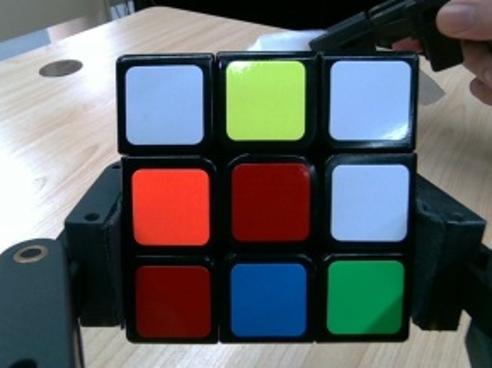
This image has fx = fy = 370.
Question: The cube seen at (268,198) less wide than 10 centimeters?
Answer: Yes

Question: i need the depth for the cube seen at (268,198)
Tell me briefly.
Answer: Roughly 7.5 centimeters.

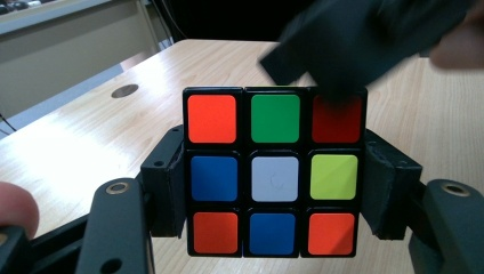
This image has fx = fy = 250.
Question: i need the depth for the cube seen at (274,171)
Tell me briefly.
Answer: Roughly 8.1 centimeters.

